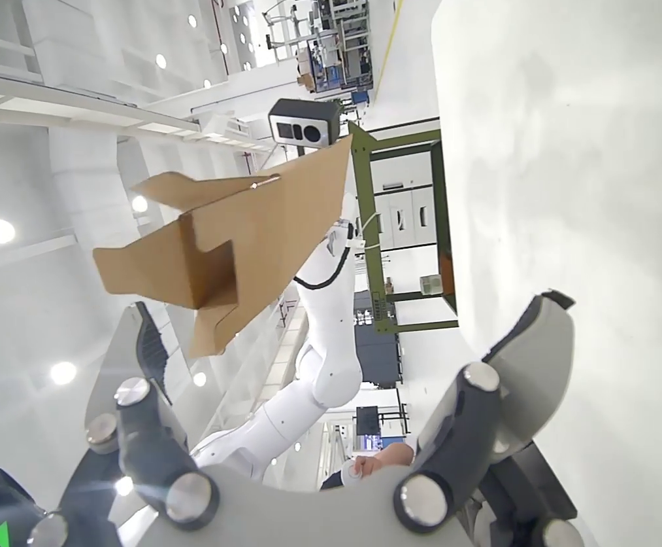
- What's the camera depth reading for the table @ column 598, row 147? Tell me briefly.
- Maybe 21.8 cm.
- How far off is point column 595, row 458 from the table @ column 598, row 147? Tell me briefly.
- Roughly 27.0 cm in a straight line.
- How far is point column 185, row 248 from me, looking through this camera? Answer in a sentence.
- The depth is 20.6 cm.
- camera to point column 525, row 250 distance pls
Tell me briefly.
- Around 34.8 cm.
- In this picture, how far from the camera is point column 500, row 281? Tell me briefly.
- Roughly 42.8 cm.
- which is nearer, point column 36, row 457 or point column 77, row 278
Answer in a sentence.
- It's point column 36, row 457.
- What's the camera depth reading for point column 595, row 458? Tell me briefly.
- Somewhere near 26.9 cm.
